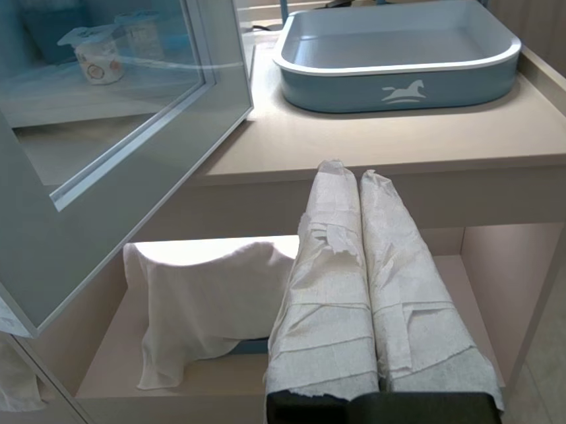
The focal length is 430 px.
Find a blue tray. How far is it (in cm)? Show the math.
Pixel: (397, 84)
Opposite edges: (278, 64), (520, 49)
Size in the image = sqrt((520 - 278)^2 + (64 - 49)^2) = 242 px
Physical size: about 31.9 cm
Distance from the camera = focal length * physical size / size in the image = 430 * 31.9 / 242 = 56.7 cm
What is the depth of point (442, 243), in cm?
103.7
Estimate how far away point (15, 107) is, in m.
0.574
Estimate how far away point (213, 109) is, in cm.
49.5
